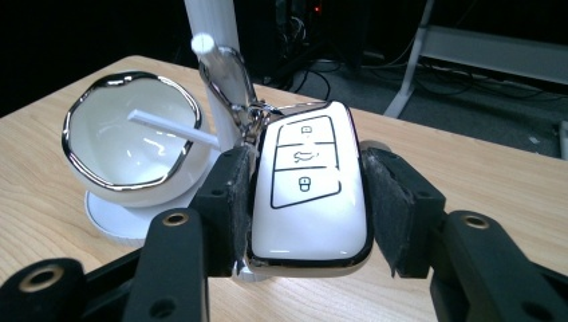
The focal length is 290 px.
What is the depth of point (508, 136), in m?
1.354
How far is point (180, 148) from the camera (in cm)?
32.4
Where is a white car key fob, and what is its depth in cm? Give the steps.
Location: (306, 218)
Endpoints: (256, 189), (362, 189)
Size in pixels = 362 - 256 = 106 px
True size ≈ 3.5 cm
Depth = focal length · true size / size in pixels = 290 · 3.5 / 106 = 9.6 cm
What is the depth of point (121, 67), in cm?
57.6
